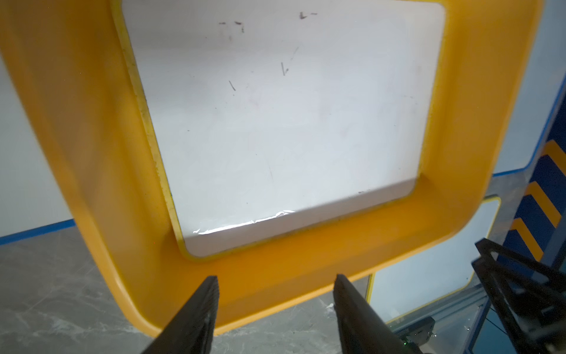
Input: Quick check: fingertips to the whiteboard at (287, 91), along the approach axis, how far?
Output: 12.1 centimetres
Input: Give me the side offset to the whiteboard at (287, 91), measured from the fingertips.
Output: 1.0 centimetres right
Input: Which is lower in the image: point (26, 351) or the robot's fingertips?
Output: Point (26, 351)
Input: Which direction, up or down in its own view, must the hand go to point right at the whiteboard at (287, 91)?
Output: Up
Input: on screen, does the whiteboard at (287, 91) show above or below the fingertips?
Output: Above
